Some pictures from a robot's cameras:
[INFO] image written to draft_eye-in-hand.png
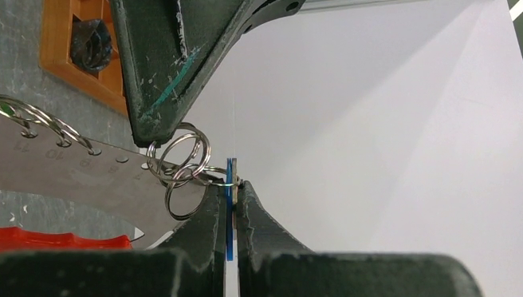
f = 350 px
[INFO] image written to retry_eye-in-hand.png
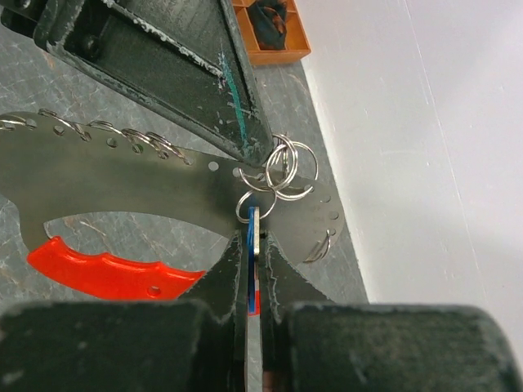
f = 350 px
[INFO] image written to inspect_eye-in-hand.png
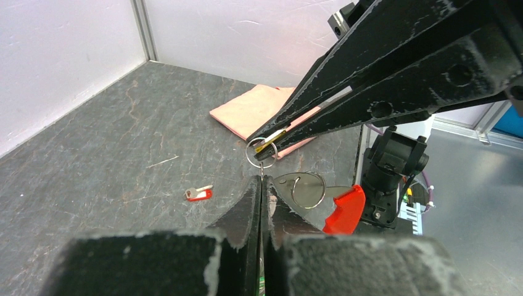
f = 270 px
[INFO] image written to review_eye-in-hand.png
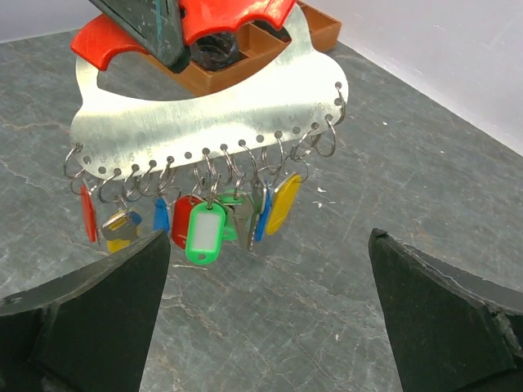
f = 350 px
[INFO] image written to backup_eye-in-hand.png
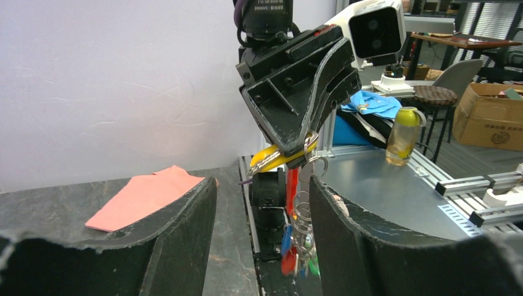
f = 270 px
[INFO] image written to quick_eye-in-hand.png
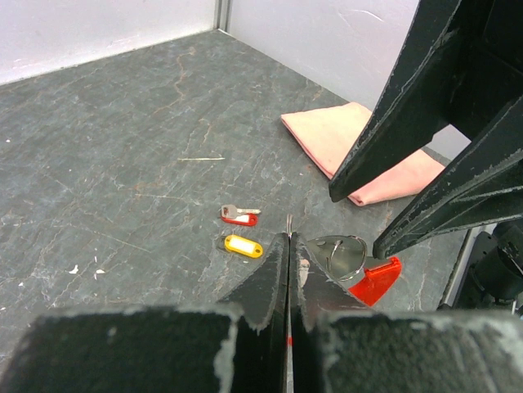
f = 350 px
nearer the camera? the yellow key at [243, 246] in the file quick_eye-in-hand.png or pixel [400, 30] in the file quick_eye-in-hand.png The yellow key at [243, 246] in the file quick_eye-in-hand.png
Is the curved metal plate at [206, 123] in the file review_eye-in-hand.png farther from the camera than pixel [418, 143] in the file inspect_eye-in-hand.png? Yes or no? No
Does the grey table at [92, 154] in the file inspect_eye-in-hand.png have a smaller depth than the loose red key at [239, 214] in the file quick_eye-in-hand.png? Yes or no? No
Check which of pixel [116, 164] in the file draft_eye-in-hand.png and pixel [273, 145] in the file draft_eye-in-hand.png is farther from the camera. Pixel [273, 145] in the file draft_eye-in-hand.png
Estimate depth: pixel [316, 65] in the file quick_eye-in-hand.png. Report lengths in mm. 801 millimeters
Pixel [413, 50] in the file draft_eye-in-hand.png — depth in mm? 882 millimeters
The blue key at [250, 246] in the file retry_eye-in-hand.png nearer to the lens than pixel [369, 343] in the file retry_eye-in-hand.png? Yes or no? No
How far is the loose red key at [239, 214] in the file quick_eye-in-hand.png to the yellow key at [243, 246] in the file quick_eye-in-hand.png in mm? 52 millimeters
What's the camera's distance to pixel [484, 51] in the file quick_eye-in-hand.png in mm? 140 millimeters
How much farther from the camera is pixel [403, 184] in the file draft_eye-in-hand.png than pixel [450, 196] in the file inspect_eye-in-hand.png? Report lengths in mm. 255 millimeters
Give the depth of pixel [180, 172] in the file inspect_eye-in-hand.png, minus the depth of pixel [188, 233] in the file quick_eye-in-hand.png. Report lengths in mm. 100 millimeters
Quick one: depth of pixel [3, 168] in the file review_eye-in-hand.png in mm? 398 millimeters
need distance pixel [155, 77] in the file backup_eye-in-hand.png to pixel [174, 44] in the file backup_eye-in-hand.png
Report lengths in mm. 103 millimeters
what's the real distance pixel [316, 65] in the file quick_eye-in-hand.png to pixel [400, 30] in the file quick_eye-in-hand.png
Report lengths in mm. 204 millimeters
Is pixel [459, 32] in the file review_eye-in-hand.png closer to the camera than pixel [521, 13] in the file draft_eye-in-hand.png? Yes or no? Yes
